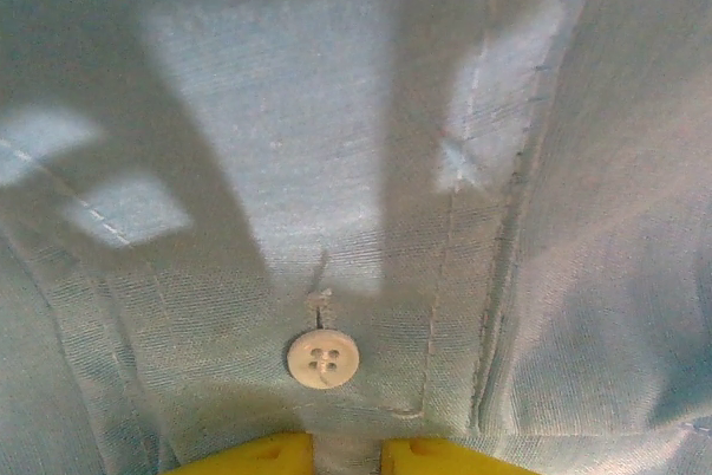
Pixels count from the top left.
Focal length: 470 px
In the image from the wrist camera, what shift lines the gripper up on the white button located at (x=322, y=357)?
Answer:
left 0.4 cm; up 2.5 cm
